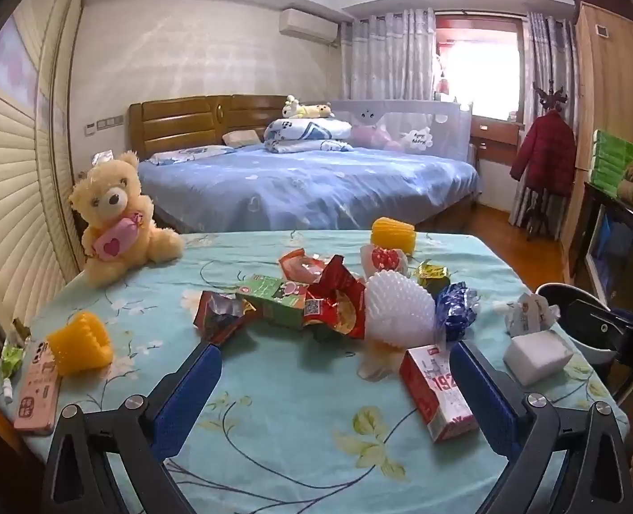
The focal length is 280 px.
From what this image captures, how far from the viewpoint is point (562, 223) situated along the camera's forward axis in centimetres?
160.2

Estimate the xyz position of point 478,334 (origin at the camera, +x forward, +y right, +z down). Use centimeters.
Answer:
(29.2, 19.4, 9.3)

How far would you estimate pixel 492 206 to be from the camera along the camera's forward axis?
2241 mm

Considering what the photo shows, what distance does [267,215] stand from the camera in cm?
65.7

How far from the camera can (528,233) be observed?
187.3 cm

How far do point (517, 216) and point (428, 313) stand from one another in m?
2.318

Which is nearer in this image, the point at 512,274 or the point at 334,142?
the point at 512,274

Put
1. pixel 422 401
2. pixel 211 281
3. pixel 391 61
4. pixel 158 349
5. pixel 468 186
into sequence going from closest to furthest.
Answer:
pixel 422 401 < pixel 158 349 < pixel 211 281 < pixel 468 186 < pixel 391 61

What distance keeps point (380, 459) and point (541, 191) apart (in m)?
2.350

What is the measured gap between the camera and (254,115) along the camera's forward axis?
2.406 m

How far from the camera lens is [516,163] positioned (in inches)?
66.84

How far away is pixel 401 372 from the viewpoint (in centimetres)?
25.0

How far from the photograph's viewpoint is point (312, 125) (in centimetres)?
185.8

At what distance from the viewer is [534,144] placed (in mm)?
1551

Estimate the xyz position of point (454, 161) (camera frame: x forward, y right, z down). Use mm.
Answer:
(1730, 947, -676)

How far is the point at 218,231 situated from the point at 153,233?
0.814 feet

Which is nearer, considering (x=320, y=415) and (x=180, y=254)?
(x=320, y=415)

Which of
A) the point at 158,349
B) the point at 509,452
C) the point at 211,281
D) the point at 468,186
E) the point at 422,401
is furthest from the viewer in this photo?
the point at 468,186

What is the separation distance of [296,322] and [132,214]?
0.351 metres

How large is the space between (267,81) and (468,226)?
2317 mm

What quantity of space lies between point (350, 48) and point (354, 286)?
3.270 metres

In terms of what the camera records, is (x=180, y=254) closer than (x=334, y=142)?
Yes

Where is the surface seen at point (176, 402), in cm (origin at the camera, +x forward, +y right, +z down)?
(7.4, -4.6, 4.6)
